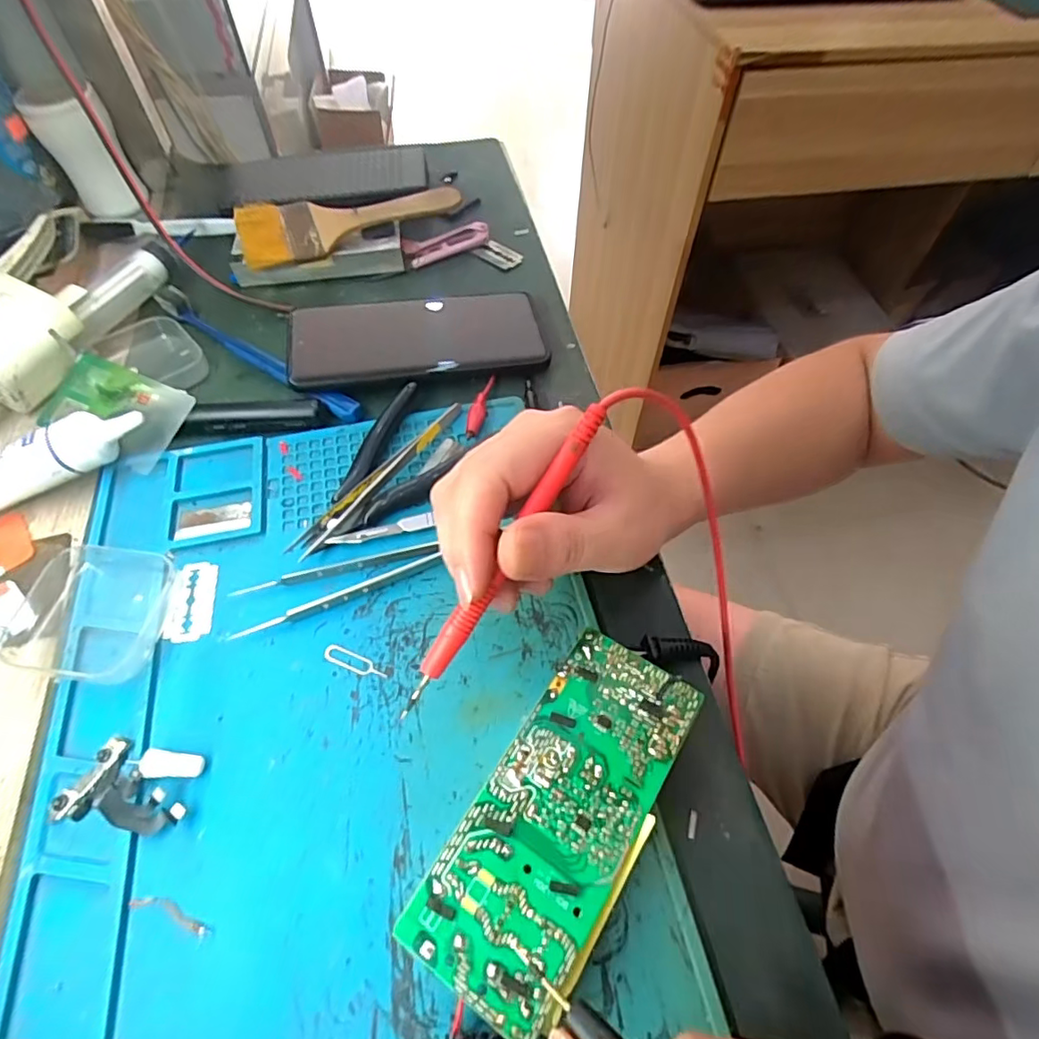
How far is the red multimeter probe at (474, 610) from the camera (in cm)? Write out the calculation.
Edges: (601, 405), (402, 716)
True size across the view ≈ 13.0 cm
Apparent size = sqrt((601 - 402)^2 + (716 - 405)^2) = 369 px
Focal length ≈ 560 px
Distance from the camera = focal length * true size / apparent size = 560 * 13.0 / 369 = 19.7 cm
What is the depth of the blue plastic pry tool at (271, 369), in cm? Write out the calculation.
Edges: (178, 318), (359, 417)
True size across the view ≈ 13.7 cm
Apparent size = sqrt((359 - 178)^2 + (417 - 318)^2) = 206 px
Distance from the camera = focal length * true size / apparent size = 560 * 13.7 / 206 = 37.2 cm
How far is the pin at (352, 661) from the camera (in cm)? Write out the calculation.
Edges: (324, 649), (386, 677)
True size across the view ≈ 3.2 cm
Apparent size = sqrt((386 - 324)^2 + (677 - 649)^2) = 68 px
Distance from the camera = focal length * true size / apparent size = 560 * 3.2 / 68 = 26.4 cm
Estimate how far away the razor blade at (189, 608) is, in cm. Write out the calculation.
Edges: (195, 563), (184, 643)
True size across the view ≈ 4.1 cm
Apparent size = sqrt((195 - 184)^2 + (643 - 563)^2) = 81 px
Distance from the camera = focal length * true size / apparent size = 560 * 4.1 / 81 = 28.3 cm
